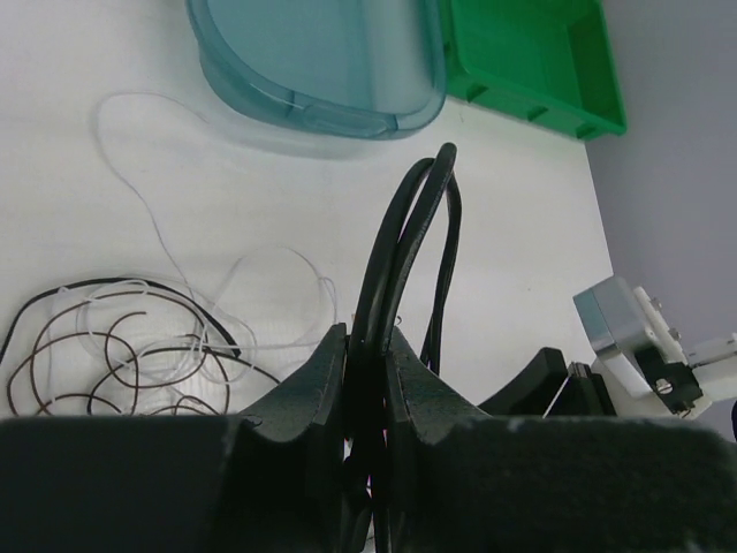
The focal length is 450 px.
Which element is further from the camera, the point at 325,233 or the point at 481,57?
the point at 481,57

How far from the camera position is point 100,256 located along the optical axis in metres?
0.336

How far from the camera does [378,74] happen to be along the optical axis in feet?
1.655

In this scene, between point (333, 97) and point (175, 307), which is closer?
point (175, 307)

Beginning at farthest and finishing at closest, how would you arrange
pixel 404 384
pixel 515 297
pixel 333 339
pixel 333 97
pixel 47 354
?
pixel 515 297, pixel 333 97, pixel 47 354, pixel 333 339, pixel 404 384

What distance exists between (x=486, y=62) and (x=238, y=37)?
0.374 metres

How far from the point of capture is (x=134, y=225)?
1.153ft

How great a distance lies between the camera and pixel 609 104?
2.377 ft

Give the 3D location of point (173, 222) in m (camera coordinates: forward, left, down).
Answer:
(0.366, 0.144, -0.055)

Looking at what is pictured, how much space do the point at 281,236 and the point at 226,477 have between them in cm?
38.7

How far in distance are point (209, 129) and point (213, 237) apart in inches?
3.92

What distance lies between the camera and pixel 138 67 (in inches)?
14.76

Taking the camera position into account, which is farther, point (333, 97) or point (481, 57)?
point (481, 57)

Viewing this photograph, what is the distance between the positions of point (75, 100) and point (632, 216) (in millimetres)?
804

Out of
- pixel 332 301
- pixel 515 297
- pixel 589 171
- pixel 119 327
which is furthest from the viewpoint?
pixel 589 171

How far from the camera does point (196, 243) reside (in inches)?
14.70

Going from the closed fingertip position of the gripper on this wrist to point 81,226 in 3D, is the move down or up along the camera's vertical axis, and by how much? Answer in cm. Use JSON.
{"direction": "up", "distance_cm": 6.5}

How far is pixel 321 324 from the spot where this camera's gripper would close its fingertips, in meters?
0.270

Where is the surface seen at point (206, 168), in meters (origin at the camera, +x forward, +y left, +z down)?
(0.389, 0.125, -0.105)

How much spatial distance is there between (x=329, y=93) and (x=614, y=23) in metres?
0.627

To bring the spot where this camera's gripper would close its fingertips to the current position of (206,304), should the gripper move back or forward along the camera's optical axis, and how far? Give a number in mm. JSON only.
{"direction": "forward", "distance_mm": 219}

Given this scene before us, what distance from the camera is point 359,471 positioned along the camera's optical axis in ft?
0.348

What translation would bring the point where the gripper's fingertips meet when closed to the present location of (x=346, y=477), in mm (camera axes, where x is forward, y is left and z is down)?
(-44, 0, 27)

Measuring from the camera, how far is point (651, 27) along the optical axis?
27.92 inches

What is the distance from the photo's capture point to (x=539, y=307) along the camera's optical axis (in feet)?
1.919

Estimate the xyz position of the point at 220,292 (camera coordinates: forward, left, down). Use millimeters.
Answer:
(376, 109, 1)
